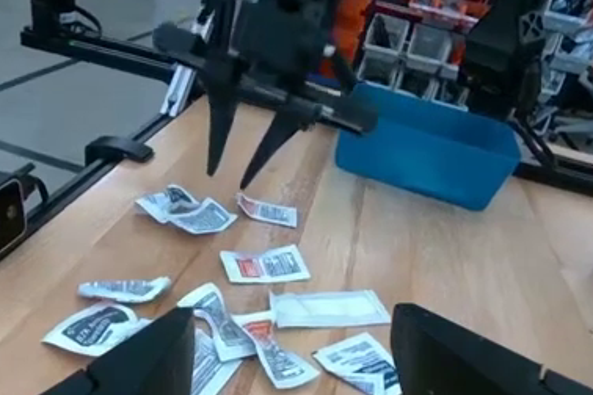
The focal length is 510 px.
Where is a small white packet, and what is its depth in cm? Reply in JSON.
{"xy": [273, 267], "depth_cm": 38.5}
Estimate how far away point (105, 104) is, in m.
2.549
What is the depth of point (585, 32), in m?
1.729
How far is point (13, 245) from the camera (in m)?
0.342
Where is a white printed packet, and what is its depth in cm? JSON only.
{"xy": [120, 290], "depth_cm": 32.5}
